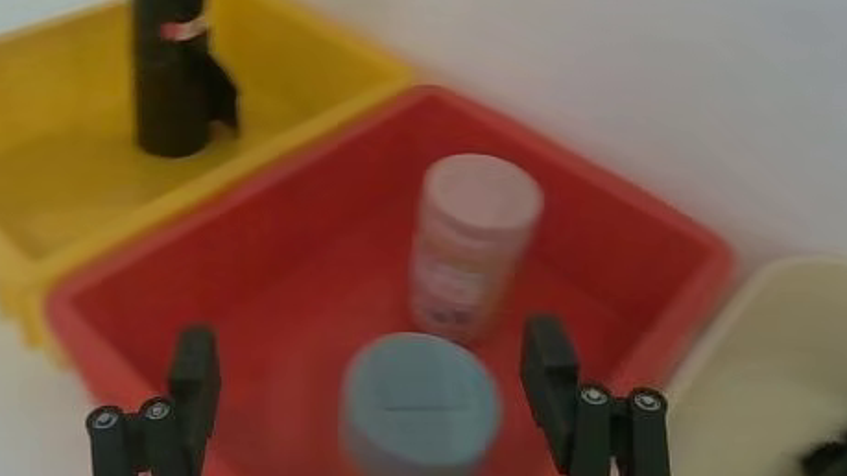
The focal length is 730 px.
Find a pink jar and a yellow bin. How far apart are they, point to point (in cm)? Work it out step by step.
Pink jar: pixel (482, 203), depth ≈ 31.0 cm
Yellow bin: pixel (2, 133), depth ≈ 41.4 cm
Offset across the image ≈ 25.7 cm
Depth offset = 41.4 - 31.0 = 10.4 cm
Total distance = sqrt(offset across the image^2 + depth offset^2) = sqrt(25.7^2 + 10.4^2) = 27.7 cm
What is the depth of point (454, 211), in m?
0.31
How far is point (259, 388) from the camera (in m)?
0.33
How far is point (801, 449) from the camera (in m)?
0.32
